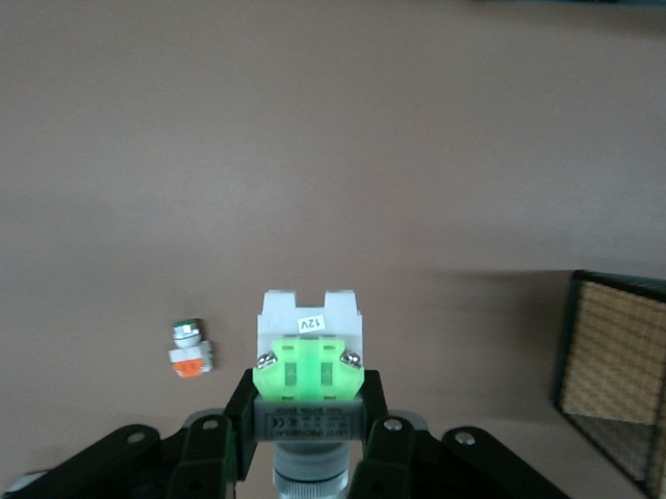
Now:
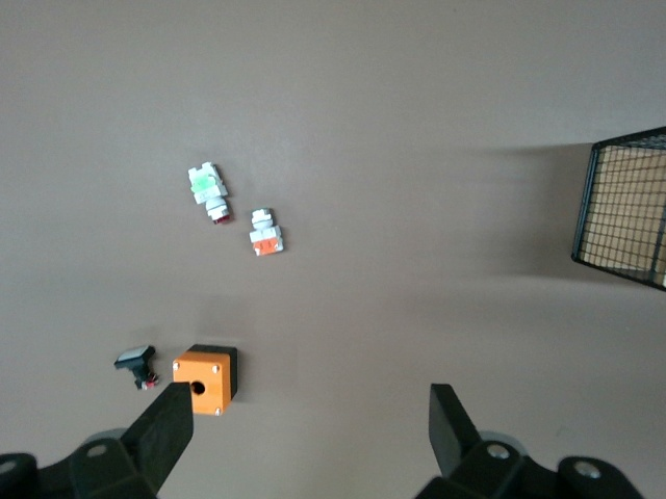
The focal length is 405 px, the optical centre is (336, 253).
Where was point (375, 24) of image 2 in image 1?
[328, 121]
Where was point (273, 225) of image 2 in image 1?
[200, 340]
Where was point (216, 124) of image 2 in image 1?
[142, 220]
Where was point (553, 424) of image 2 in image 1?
out of view
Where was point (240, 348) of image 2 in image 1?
hidden
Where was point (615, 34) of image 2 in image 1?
[602, 153]
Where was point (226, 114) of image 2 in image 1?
[154, 210]
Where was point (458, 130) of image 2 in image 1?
[420, 247]
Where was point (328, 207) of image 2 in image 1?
hidden
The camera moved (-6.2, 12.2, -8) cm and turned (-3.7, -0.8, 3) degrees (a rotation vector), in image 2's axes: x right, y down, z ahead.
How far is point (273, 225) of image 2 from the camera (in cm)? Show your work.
Match in image 1: (200, 340)
Lens distortion: small
Corrected for the turn = (200, 340) rotated by (3.7, 0.8, -3) degrees = (212, 319)
Disparity in y = 319 - 225 = 94 px
Pixels from centre = 319 - 253 = 66 px
Depth = (focal length * move down - pixels from centre * move ahead) / disparity = (405 * 12.2 - 66 * (-8)) / 94 = (4941 - (-528)) / 94 = 5469 / 94 = 58.2 cm
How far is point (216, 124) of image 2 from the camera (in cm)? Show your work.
Match in image 1: (142, 220)
Lens distortion: small
Corrected for the turn = (142, 220) rotated by (3.7, 0.8, -3) degrees = (146, 204)
Disparity in y = 204 - 124 = 80 px
Pixels from centre = 204 - 253 = -49 px
Depth = (focal length * move down - pixels from centre * move ahead) / disparity = (405 * 12.2 - (-49) * (-8)) / 80 = (4941 - 392) / 80 = 4549 / 80 = 56.9 cm
